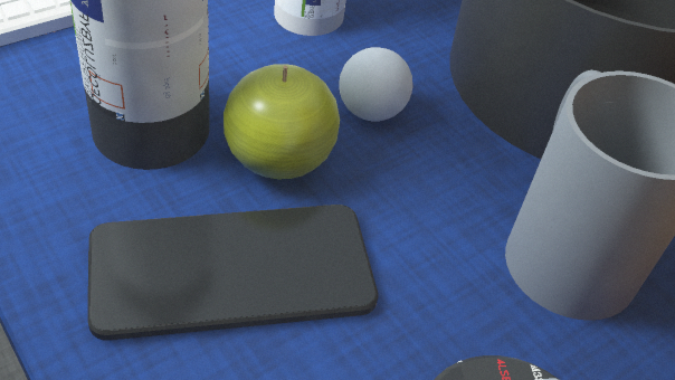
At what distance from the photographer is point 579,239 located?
40.9 centimetres

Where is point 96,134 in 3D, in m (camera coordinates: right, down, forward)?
(-0.148, -0.034, 0.486)

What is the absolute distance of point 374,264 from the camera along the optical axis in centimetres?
46.0

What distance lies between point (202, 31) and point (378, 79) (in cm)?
11.9

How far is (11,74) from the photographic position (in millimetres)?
535

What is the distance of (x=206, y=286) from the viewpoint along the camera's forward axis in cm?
42.7

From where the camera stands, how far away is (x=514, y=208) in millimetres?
500

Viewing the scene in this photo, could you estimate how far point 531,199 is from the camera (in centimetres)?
43.4

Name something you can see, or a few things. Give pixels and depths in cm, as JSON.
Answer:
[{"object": "mug", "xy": [607, 203], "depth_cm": 38.6}, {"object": "ball", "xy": [376, 84], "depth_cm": 50.5}, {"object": "phone", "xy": [227, 272], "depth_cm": 43.5}]

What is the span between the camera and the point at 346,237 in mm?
460

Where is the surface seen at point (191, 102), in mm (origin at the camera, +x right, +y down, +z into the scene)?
(-86, -52, 468)

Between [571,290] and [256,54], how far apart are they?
0.899ft

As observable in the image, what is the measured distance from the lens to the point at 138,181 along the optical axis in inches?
18.99
